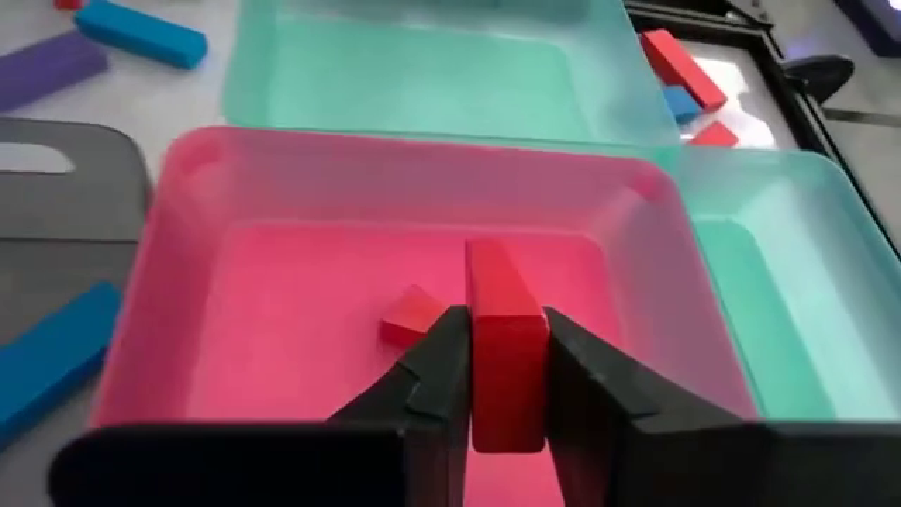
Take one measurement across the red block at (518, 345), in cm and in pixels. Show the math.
Actual span ~ 1.4 cm
Endpoints: (472, 347), (548, 344)
Apparent span = sqrt((548 - 472)**2 + (347 - 344)**2) = 76 px
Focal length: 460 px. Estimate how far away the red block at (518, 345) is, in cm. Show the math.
Depth = focal length * actual span / apparent span = 460 * 1.4 / 76 = 8.5 cm
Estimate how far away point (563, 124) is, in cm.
35.7
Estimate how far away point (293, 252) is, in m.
0.261
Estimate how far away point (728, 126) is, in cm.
39.7
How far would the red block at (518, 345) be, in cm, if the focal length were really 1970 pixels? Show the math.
Depth = focal length * actual span / apparent span = 1970 * 1.4 / 76 = 36.3 cm
